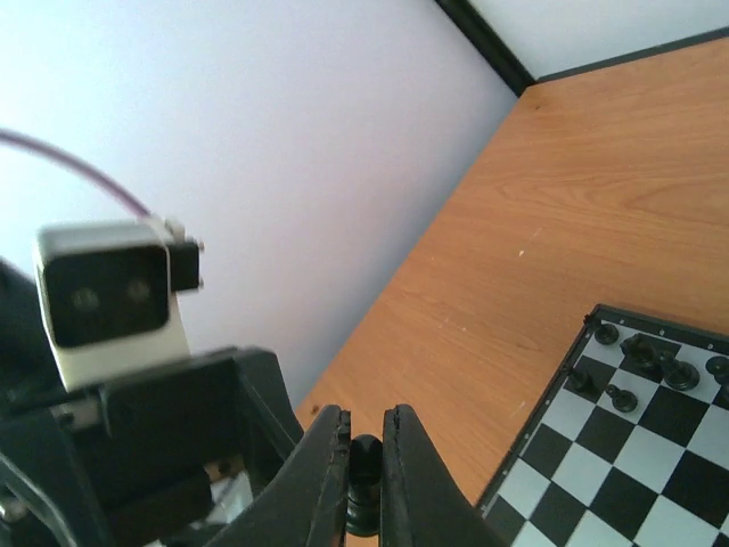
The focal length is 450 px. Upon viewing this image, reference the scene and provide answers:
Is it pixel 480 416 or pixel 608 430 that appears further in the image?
pixel 480 416

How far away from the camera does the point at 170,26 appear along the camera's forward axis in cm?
57.7

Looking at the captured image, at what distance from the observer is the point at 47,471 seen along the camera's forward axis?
0.131 meters

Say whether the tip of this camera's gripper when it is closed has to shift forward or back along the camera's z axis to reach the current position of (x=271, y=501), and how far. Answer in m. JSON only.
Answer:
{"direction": "back", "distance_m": 0.041}

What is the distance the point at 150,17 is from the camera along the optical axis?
1.860 ft

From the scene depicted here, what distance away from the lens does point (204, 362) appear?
0.193 metres

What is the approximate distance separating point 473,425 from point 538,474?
0.096m

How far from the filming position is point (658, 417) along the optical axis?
0.286 metres

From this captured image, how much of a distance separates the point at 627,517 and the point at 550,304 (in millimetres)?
201

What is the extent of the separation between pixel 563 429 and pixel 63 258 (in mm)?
334

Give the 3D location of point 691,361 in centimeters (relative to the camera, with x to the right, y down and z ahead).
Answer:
(21.6, 5.9, 29.0)

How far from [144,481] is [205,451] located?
0.087 feet

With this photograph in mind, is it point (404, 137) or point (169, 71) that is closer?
point (169, 71)

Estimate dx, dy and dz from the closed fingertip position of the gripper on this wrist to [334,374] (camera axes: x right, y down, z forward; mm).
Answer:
(-46, 122, 576)

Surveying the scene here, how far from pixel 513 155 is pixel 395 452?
2.090 feet

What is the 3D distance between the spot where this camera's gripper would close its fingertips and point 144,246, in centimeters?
11.9

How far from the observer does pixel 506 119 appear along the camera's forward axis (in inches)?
28.22

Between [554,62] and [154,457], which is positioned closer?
[154,457]

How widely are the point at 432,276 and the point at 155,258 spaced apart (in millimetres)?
482

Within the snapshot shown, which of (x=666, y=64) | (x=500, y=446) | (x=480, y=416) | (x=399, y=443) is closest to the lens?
(x=399, y=443)

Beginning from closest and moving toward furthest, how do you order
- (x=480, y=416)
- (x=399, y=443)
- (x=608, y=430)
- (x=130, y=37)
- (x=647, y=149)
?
(x=399, y=443), (x=608, y=430), (x=480, y=416), (x=647, y=149), (x=130, y=37)

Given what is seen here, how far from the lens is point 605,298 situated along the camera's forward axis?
387 millimetres

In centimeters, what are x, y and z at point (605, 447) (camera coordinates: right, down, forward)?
(16.5, 12.0, 30.1)

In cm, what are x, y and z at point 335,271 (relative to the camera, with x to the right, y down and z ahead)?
(-4.6, 0.1, 72.4)

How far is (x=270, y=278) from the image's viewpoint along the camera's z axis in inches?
27.13

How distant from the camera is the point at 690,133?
41.6 cm

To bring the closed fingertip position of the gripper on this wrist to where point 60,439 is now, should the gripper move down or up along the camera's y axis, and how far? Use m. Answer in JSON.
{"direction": "down", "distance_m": 0.021}
